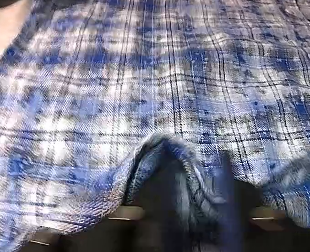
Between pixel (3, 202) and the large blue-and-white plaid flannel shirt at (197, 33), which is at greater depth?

The large blue-and-white plaid flannel shirt at (197, 33) lies farther out.

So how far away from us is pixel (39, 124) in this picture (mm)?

That's 187 mm.

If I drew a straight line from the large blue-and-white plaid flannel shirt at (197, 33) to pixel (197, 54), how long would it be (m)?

0.037 m

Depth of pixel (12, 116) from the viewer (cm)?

I'd say 18.9 cm.

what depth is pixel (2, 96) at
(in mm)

Close to 197 mm.

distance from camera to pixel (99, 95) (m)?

It's about 0.208 m away.

